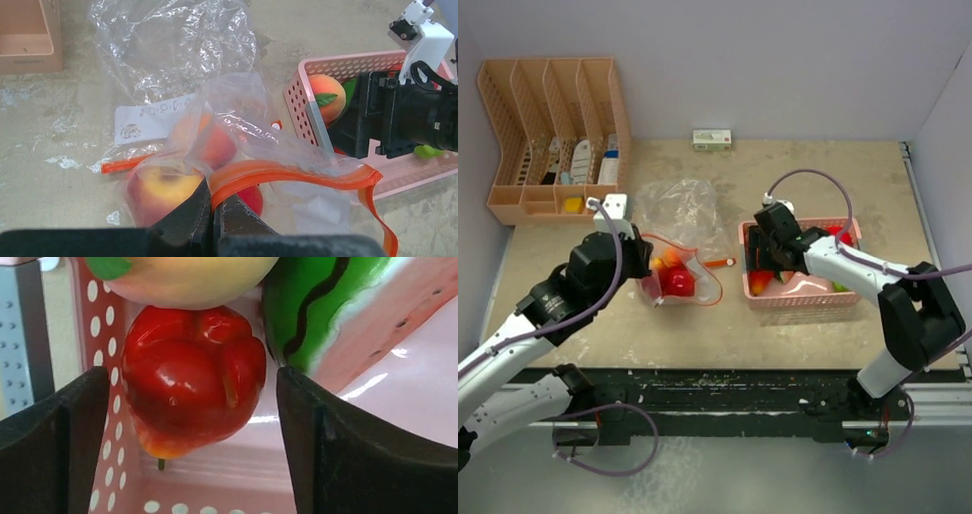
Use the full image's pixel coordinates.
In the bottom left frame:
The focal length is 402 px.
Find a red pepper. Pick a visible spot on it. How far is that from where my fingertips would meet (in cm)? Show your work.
Where the fingertips would meet: pixel (192, 375), depth ≈ 15.0 cm
Red pepper: pixel (194, 374), depth ≈ 14.2 cm
Forward = object depth − fingertip depth = 14.2 − 15.0 = -0.8 cm
Right of the fingertips ≈ 0.1 cm
Down from the fingertips ≈ -0.1 cm
Straight-line distance = √(forward² + right² + down²) = √((-0.8)² + 0.1² + (-0.1)²) = 0.8 cm
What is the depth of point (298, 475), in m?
0.120
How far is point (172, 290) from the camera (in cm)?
12.0
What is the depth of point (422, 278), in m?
0.121
